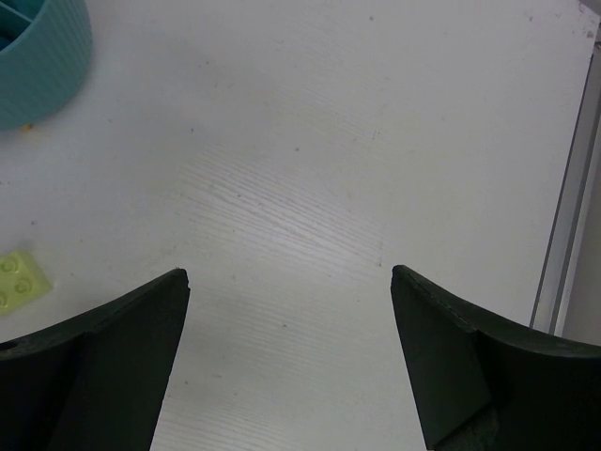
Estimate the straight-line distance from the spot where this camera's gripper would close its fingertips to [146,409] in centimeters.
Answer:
6.7

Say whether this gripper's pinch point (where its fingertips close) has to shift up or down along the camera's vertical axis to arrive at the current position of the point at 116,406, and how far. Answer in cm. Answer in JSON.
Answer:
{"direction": "down", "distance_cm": 2.5}

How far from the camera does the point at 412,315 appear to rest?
4.69 inches

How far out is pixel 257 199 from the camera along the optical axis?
303mm

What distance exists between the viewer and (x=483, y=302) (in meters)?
0.356

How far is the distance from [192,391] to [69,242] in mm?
140

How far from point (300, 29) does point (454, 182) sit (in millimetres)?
202

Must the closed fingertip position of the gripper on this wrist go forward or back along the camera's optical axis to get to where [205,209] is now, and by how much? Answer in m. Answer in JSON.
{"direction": "forward", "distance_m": 0.141}

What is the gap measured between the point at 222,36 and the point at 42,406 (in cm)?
30.9

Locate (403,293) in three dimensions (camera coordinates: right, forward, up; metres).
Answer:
(0.035, 0.130, -0.023)

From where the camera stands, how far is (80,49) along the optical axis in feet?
0.770

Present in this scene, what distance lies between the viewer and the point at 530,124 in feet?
1.296

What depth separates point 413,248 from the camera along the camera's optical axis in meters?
0.339

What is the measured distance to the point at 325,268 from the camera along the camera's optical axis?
31.4 cm

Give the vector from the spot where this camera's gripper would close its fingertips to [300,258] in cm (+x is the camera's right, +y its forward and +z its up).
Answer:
(0.4, 15.9, -0.6)

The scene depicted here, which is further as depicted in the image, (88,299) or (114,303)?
(88,299)

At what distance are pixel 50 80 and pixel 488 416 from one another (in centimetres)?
26.9

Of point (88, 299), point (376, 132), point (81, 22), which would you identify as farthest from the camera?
point (376, 132)

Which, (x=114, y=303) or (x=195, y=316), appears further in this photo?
(x=195, y=316)

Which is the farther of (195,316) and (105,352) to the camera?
(195,316)

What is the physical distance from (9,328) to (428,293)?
0.276 meters

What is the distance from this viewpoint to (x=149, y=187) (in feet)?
0.921

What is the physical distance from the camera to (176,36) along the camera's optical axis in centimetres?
29.7

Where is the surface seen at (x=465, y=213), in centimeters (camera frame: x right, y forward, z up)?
(15.8, 35.9, 1.4)

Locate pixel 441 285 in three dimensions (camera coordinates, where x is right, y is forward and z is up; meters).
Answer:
(0.130, 0.345, -0.053)

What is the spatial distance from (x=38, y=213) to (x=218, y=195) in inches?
4.95

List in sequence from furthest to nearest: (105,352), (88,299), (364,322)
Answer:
1. (364,322)
2. (88,299)
3. (105,352)
